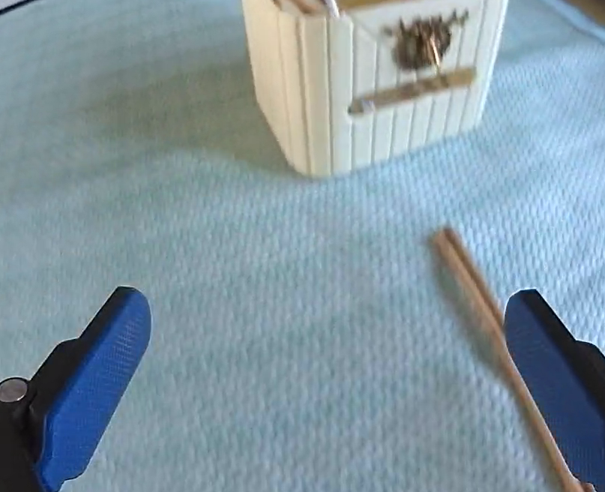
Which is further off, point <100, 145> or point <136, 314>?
point <100, 145>
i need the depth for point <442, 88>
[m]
0.279
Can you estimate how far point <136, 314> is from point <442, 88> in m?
0.245
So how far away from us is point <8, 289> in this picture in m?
0.278
